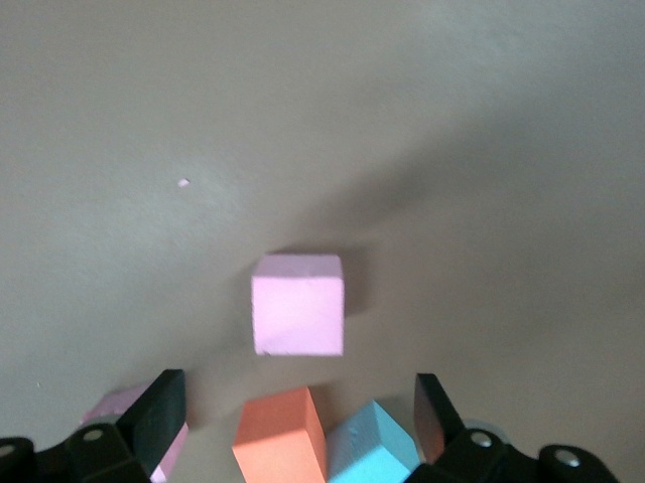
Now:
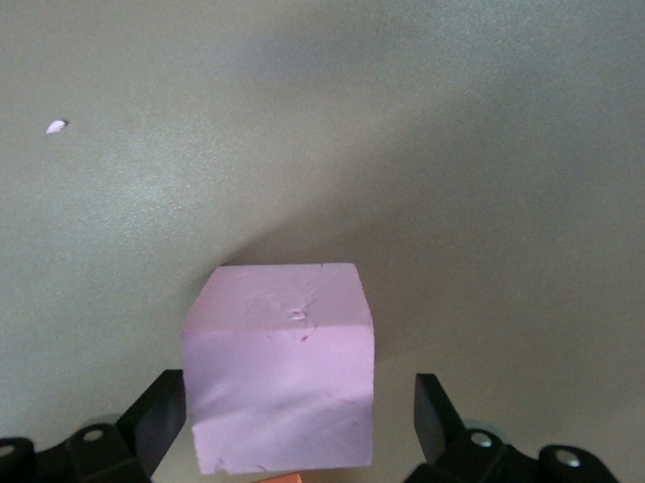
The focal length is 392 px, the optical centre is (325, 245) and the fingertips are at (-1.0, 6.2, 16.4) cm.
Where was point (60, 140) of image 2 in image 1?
[184, 190]
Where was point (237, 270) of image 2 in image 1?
[275, 256]
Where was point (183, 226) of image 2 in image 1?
[245, 234]
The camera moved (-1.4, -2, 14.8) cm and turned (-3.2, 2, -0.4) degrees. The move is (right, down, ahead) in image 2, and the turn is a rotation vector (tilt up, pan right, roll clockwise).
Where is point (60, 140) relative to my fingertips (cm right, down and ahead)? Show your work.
In image 1: (184, 190)
Lens distortion: small
With the camera's turn undone = (184, 190) rotated by (3.2, -2, 0.4) degrees = (167, 166)
Parallax in x = 167 - 60 = 107 px
Pixels from centre = 167 - 325 = -158 px
Depth = (focal length × move right - pixels from centre × move ahead) / parallax = (392 × (-1.4) - (-158) × 14.8) / 107 = (-548.8 - (-2338.4)) / 107 = 1789.6 / 107 = 16.7 cm
Right of the camera ≈ -11.4 cm
Down from the camera ≈ -4.6 cm
Offset = (right, down, depth) - fingertips = (-11.4, -4.6, 16.7) - (-1.0, 6.2, 16.4) = (-10.4, -10.8, 0.3) cm
Would the fingertips close on that exact spot? no
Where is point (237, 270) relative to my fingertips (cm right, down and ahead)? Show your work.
In image 1: (275, 256)
Lens distortion: small
With the camera's turn undone = (275, 256) rotated by (3.2, -2, 0.4) degrees = (261, 234)
Parallax in y = 234 - 270 = -36 px
Pixels from centre = 234 - 245 = -11 px
Depth = (focal length × move down - pixels from centre × move ahead) / parallax = (392 × (-2) - (-11) × 14.8) / (-36) = (-784 - (-162.8)) / (-36) = -621.2 / (-36) = 17.3 cm
Right of the camera = (x - centre x) × depth / focal length = (237 - 325) × 17.3 / 392 = -3.9 cm
Down from the camera = (y - centre y) × depth / focal length = (270 - 245) × 17.3 / 392 = 1.1 cm
Offset = (right, down, depth) - fingertips = (-3.9, 1.1, 17.3) - (-1.0, 6.2, 16.4) = (-2.9, -5.1, 0.9) cm
Would the fingertips close on that exact spot? no
